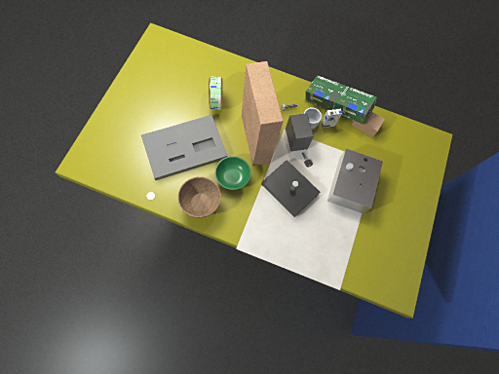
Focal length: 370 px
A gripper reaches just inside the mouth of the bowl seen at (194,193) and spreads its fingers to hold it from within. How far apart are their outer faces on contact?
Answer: 9.5cm
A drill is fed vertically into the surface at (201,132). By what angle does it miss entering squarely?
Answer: 0°
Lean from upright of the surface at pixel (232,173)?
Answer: 90°
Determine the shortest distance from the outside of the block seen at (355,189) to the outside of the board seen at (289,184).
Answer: 2.5cm
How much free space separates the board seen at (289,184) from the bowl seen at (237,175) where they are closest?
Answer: 3.1cm
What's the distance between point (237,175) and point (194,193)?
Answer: 11.7cm
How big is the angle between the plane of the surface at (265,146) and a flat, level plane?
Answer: 90°
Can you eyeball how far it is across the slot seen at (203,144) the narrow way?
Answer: 2.7cm
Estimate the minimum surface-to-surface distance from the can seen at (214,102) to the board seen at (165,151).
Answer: 1.2cm
